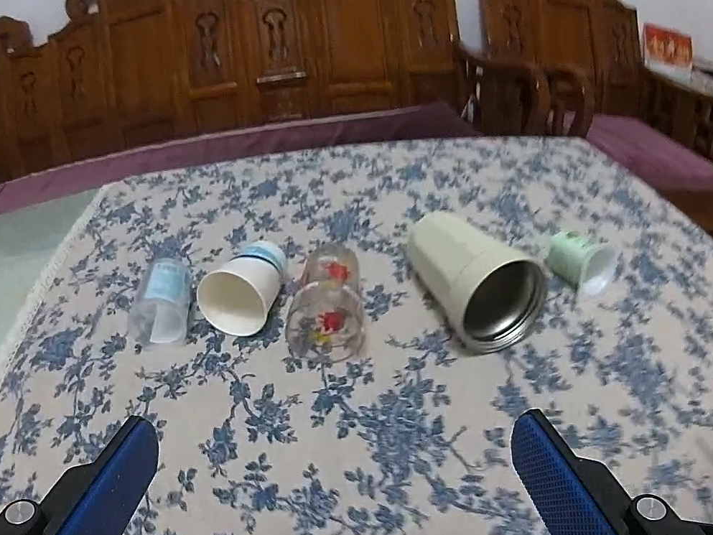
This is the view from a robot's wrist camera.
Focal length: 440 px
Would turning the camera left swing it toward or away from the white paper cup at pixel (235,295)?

toward

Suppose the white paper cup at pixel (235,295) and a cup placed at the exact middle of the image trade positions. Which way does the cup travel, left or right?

left

